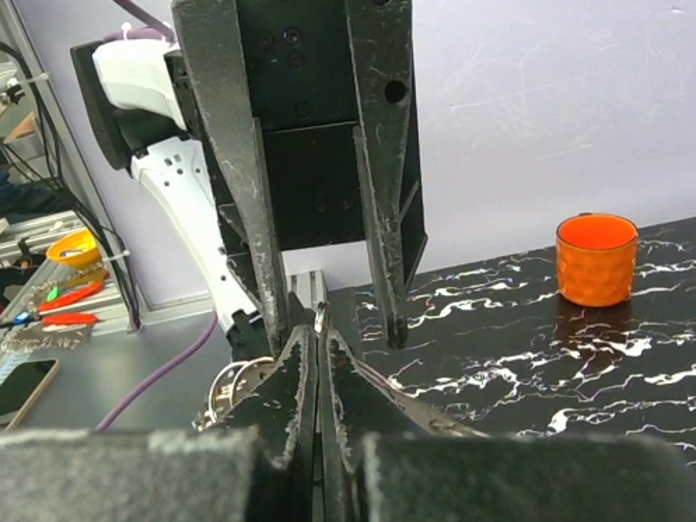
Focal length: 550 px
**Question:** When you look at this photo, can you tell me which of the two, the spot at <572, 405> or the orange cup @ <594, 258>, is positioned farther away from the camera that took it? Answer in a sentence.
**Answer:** Depth comparison of the spot at <572, 405> and the orange cup @ <594, 258>: the farther is the orange cup @ <594, 258>.

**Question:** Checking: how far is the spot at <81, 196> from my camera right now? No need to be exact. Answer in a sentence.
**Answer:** From the viewpoint of this photo, the spot at <81, 196> is 0.76 metres away.

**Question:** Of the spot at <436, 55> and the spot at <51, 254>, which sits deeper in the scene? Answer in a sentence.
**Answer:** Between the spot at <436, 55> and the spot at <51, 254>, the more distant from the lens is the spot at <51, 254>.

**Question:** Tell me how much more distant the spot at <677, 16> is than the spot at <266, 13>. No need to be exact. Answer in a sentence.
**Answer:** The spot at <677, 16> is more remote from the camera than the spot at <266, 13> by 0.54 metres.

